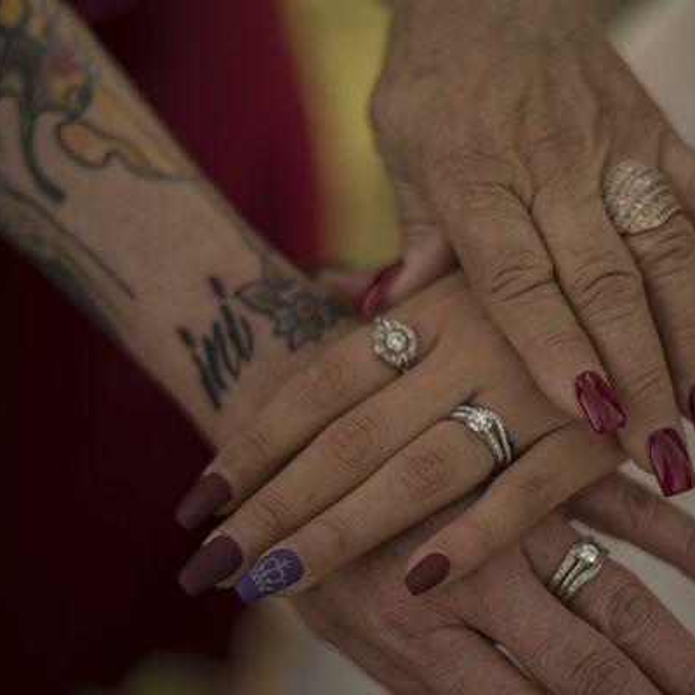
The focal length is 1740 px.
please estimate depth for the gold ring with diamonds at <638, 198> ~0.447 meters
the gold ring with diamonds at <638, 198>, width ~0.020 meters
